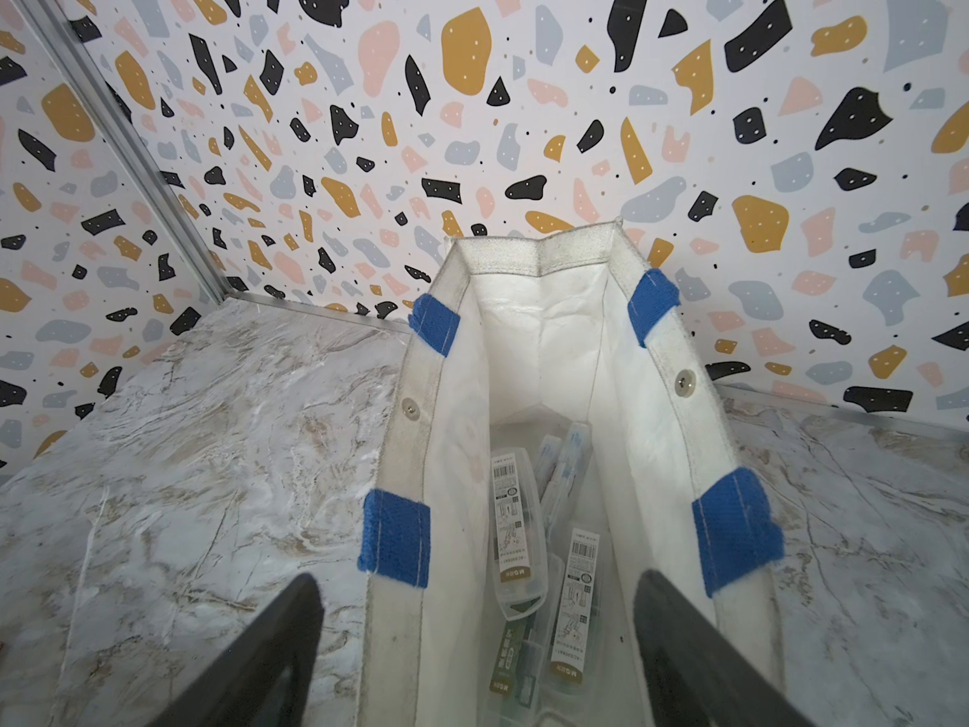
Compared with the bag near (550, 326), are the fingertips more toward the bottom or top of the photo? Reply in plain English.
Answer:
The fingertips are nearer the bottom of the photo than the bag near (550, 326).
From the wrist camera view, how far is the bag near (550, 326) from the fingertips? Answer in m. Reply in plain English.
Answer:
0.287 metres.
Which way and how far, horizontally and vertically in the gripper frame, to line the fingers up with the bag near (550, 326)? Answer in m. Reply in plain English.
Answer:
Move 0.061 metres to the right and 0.049 metres down.
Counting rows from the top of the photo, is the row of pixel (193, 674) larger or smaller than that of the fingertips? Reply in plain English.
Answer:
The row number is larger for pixel (193, 674).
